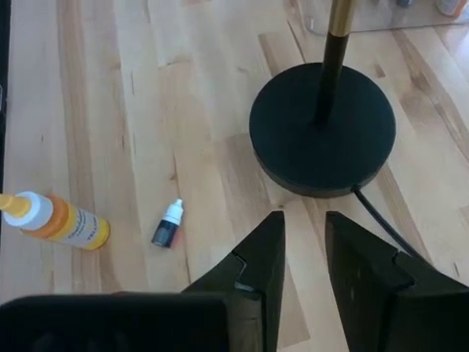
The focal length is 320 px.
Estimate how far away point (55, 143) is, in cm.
36.1
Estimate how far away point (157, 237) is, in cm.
30.0
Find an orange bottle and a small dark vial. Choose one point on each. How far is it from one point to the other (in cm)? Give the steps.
Orange bottle: at (53, 220), depth ≈ 24.6 cm
Small dark vial: at (169, 225), depth ≈ 30.5 cm
Offset in the image plane ≈ 7.2 cm
Depth offset = 30.5 − 24.6 = 5.9 cm
Total distance = √(offset in the image plane² + depth offset²) = √(7.2² + 5.9²) = 9.3 cm
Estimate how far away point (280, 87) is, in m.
0.35
